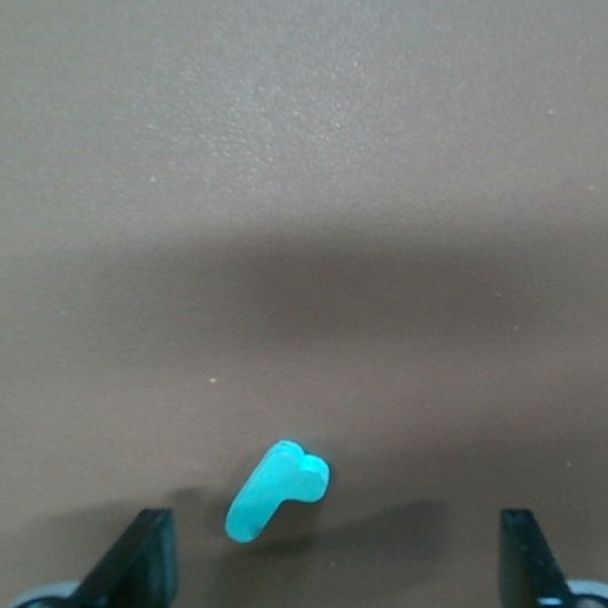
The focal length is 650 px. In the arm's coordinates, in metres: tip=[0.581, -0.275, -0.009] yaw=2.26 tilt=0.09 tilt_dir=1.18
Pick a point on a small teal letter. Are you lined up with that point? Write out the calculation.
Small teal letter: at (276, 489)
Spot straight below the gripper: (337, 530)
Offset right in the image ≈ -0.014 m
Offset up in the image ≈ 0.015 m
Image right, in the arm's axes = (cos(yaw), sin(yaw)) = (cos(2.26), sin(2.26)) = (-0.636, 0.772)
Image up, in the arm's axes = (-sin(yaw), cos(yaw)) = (-0.772, -0.636)
Move = offset right × image right + offset up × image up = -0.014 × (-0.636, 0.772) + 0.015 × (-0.772, -0.636) = (-0.003, -0.020) m
Goal = tip + move = (0.581, -0.275) + (-0.003, -0.020) = (0.578, -0.295) m
Length of the move = √((-0.003)² + (-0.020)²) = 0.02022 m
Lined up (within 0.02 m)? 0.02022 ≥ 0.02, so no
